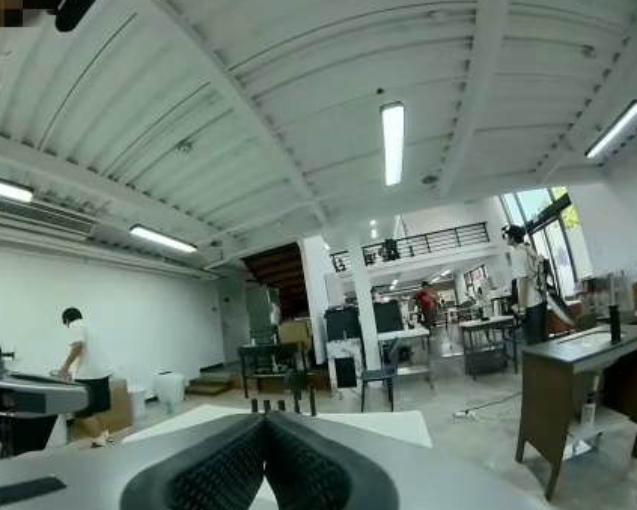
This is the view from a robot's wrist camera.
Q: How far is the point at (x=318, y=270) from where the picture was taken, in metres? Round it.
A: 4.7
Q: What's the camera's distance to the point at (x=256, y=364), in metres? Round it.
A: 3.5
Q: How far is the point at (x=173, y=388) from where the picture was taken, in metres? Round it.
A: 2.7
Q: How much is the distance from the point at (x=327, y=379) to the point at (x=256, y=364), in metres? Round it.
A: 1.3
Q: The point at (x=270, y=264) — depth, in metres? Round it.
A: 4.7
Q: Could you work out the distance between the point at (x=270, y=264) and the point at (x=173, y=388), in metres? Round it.
A: 3.1
